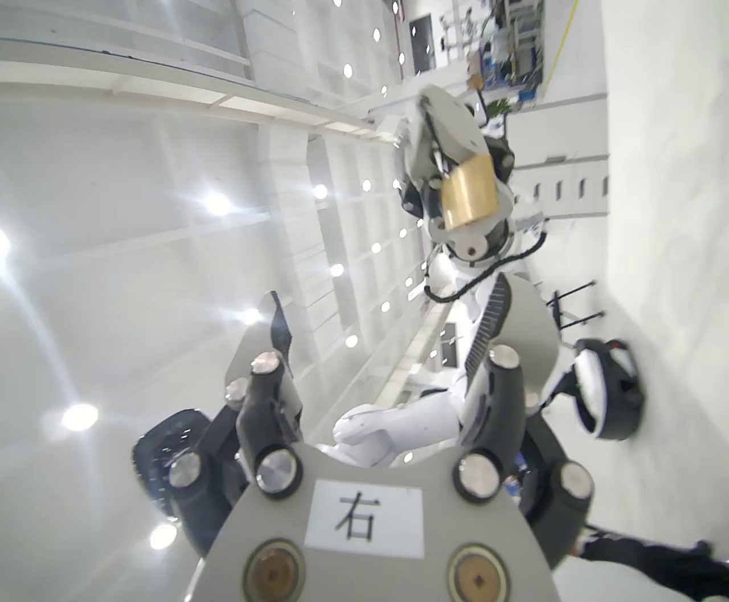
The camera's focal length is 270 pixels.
the spot at 594,269 distance to camera	2.4m
the spot at 616,420 / the white paper label @ 365,519 distance	2.0m
the spot at 222,419 distance from lens	0.1m
sensor-to-spot at 81,289 distance	2.4m
distance camera to the spot at 616,420	1.4m
the spot at 534,162 depth estimate	1.8m
the spot at 393,320 camera depth	6.8m
the spot at 534,162–the spot at 594,269 distance	1.3m
